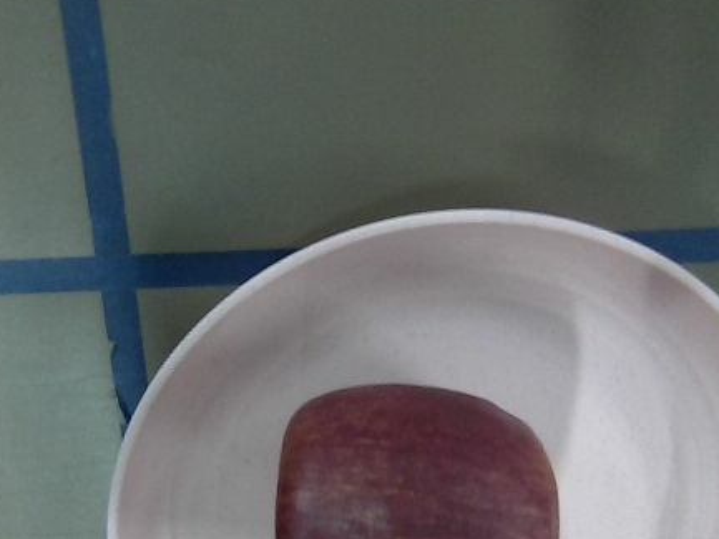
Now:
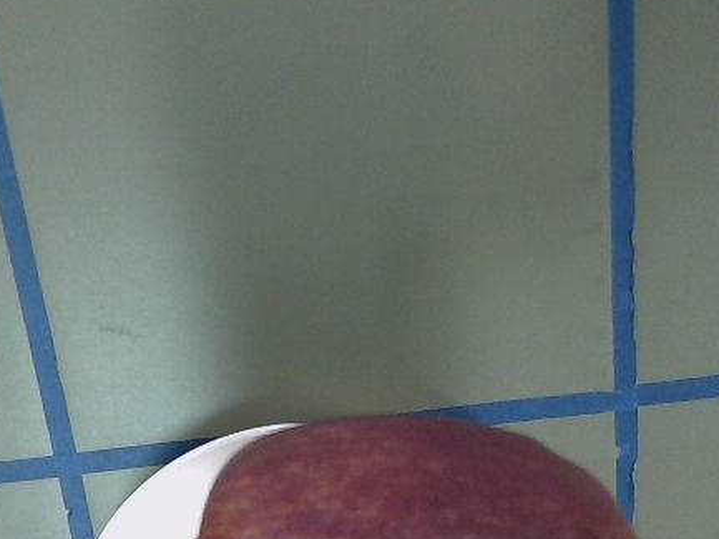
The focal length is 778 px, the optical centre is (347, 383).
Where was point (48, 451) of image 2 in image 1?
[89, 250]
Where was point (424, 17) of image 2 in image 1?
out of view
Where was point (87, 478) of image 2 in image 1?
[142, 296]
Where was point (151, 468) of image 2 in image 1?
[243, 290]
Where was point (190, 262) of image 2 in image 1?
out of view
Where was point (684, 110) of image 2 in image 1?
out of view
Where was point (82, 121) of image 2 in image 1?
out of view
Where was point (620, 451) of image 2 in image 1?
out of view
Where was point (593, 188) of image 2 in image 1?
out of view
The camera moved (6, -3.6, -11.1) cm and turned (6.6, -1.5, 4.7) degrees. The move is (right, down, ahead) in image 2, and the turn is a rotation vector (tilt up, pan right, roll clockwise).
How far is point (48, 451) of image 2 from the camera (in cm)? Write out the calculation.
In image 1: (89, 250)
Lens distortion: small
With the camera's turn undone = (89, 250) rotated by (-6.6, 1.5, -4.7) degrees = (108, 362)
Disparity in y = 362 - 451 = -89 px
Pixels from centre = 362 - 383 = -21 px
Depth = (focal length * move down - pixels from centre * move ahead) / disparity = (778 * (-3.6) - (-21) * (-11.1)) / (-89) = (-2800.8 - 233.1) / (-89) = -3033.9 / (-89) = 34.1 cm
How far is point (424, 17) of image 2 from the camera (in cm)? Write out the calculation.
In image 1: out of view, so can't triangulate
Depth by eye ~ 29.3 cm
